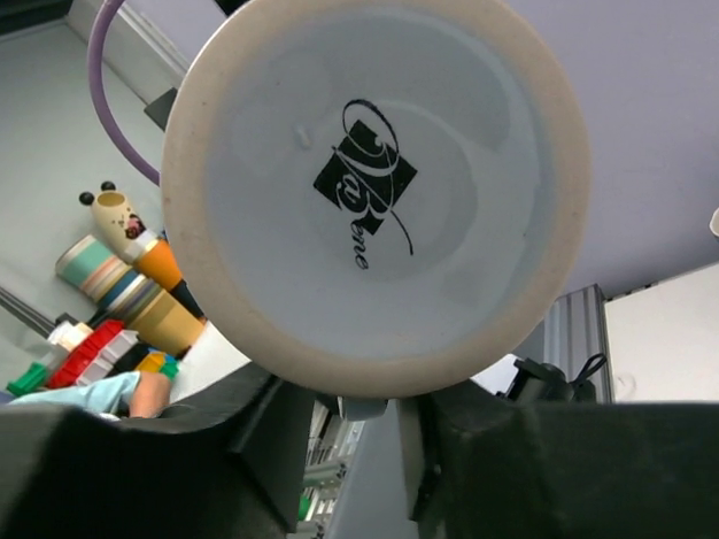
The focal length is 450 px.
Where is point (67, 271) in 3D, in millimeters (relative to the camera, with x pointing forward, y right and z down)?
(2203, -1414, 11)

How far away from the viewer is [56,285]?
7.207 feet

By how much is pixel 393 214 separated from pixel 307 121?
22mm

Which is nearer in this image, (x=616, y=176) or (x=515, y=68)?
(x=515, y=68)

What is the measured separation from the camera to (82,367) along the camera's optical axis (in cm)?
193.2

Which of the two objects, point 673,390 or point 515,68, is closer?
point 515,68

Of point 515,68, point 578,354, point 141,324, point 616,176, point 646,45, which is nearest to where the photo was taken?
point 515,68

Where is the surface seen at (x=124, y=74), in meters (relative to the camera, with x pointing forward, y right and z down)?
(2.870, -1.487, -1.238)

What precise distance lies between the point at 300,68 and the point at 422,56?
20mm

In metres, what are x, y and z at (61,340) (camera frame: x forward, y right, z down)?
(1.982, -1.298, 0.310)

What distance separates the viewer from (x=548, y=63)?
7.2 centimetres

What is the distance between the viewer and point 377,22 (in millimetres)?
70

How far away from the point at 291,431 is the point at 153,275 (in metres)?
2.61

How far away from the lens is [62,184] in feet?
7.84

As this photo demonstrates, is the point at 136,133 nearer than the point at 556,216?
No

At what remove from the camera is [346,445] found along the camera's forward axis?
94.6cm

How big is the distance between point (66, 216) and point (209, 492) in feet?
9.00

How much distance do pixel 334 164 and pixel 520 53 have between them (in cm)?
3.5

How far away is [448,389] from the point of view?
85mm

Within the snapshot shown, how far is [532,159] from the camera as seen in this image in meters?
0.07

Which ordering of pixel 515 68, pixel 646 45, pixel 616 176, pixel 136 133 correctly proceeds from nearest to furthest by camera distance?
pixel 515 68 → pixel 646 45 → pixel 616 176 → pixel 136 133

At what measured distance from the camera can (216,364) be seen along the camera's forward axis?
2051 mm

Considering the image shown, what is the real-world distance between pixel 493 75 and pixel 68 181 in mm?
2848
